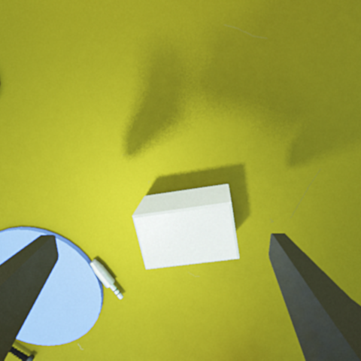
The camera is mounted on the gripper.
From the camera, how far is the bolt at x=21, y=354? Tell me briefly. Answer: Looking through the camera, the bolt at x=21, y=354 is about 24.7 centimeters away.
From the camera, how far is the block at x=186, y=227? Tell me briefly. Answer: Looking through the camera, the block at x=186, y=227 is about 16.6 centimeters away.
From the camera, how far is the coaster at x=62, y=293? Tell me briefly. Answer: Looking through the camera, the coaster at x=62, y=293 is about 22.6 centimeters away.
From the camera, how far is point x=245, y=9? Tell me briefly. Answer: Looking through the camera, point x=245, y=9 is about 16.1 centimeters away.
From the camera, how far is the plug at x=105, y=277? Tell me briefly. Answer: Looking through the camera, the plug at x=105, y=277 is about 21.5 centimeters away.
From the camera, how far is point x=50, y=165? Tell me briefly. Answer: Looking through the camera, point x=50, y=165 is about 20.0 centimeters away.
